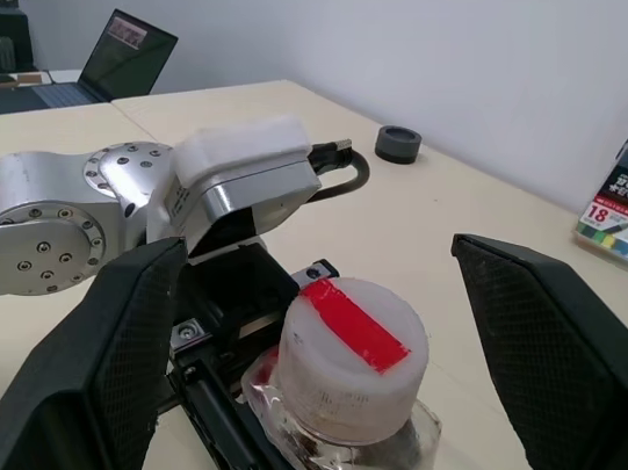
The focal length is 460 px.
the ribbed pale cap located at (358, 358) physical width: 3.9 cm
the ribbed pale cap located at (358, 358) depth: 11.4 cm
